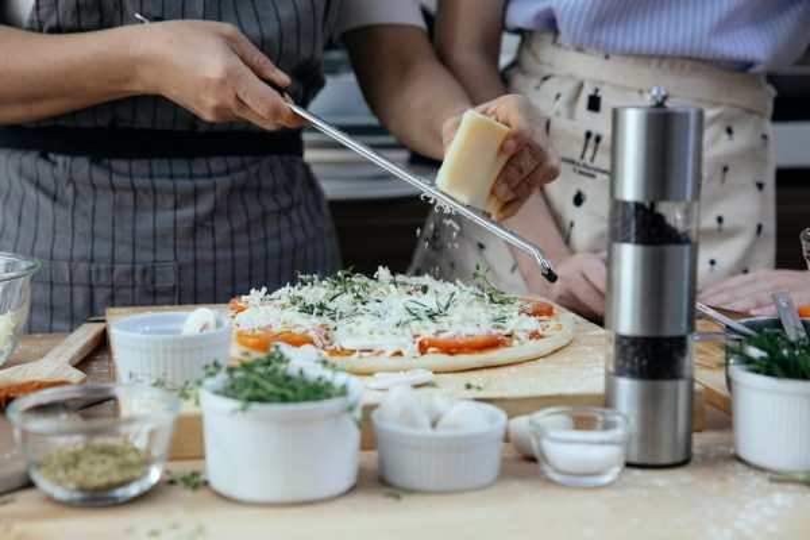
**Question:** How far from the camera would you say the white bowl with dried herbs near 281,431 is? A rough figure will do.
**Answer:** 1.1 m

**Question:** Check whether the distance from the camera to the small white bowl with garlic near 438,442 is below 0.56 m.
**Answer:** No

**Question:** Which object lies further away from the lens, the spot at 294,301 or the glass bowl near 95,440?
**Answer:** The spot at 294,301

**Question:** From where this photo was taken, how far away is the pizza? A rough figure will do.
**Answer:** 1.4 m

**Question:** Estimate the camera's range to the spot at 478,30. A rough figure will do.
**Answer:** 1.9 m

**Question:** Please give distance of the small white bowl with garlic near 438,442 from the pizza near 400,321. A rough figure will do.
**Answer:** 0.3 m

